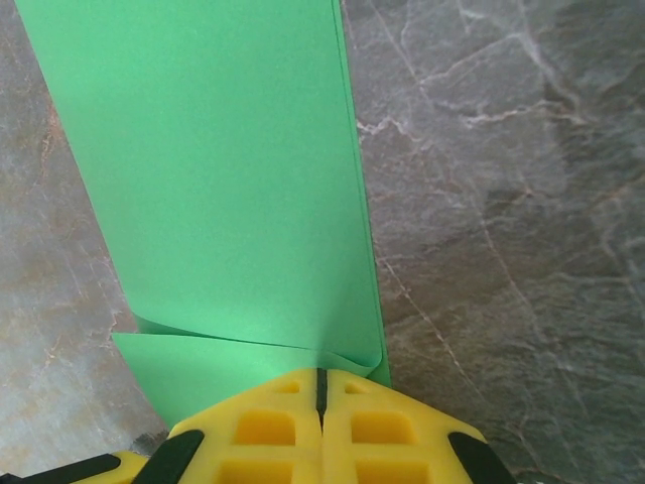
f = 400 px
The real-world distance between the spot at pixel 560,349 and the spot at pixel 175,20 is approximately 94mm.
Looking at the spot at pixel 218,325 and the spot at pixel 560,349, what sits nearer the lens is the spot at pixel 560,349.
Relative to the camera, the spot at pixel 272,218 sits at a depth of 83mm.
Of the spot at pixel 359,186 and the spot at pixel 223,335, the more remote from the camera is the spot at pixel 223,335.
